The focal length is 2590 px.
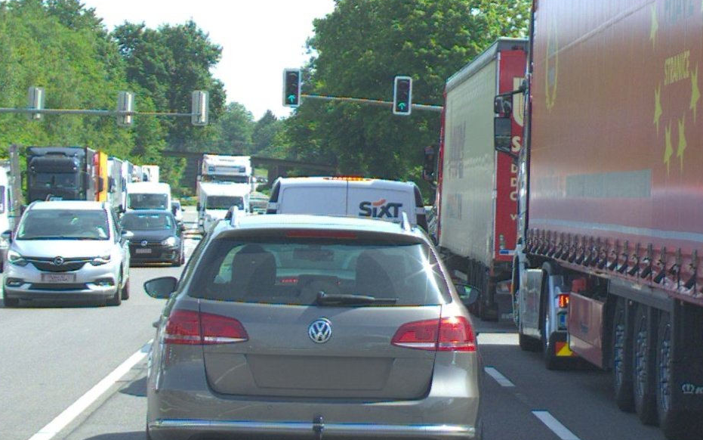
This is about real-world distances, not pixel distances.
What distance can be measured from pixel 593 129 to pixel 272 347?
1137 centimetres

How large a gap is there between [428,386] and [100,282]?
2790 cm

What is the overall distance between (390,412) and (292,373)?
0.52 m

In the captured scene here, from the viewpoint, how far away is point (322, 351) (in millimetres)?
12733

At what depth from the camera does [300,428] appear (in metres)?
12.5

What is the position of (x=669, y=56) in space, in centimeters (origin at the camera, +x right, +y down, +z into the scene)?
(226, -115, 1833)

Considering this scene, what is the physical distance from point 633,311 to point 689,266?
365 cm

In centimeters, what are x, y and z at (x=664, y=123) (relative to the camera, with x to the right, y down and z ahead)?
(224, -68, 1844)

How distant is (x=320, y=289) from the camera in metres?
12.8

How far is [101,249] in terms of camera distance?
132 feet

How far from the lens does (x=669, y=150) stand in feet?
59.5

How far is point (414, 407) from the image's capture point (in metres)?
12.7

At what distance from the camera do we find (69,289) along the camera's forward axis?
132 feet

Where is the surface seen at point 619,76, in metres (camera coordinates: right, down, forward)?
(2.21, -1.18, 21.32)

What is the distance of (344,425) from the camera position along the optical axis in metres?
12.6

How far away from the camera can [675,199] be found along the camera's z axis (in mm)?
17668
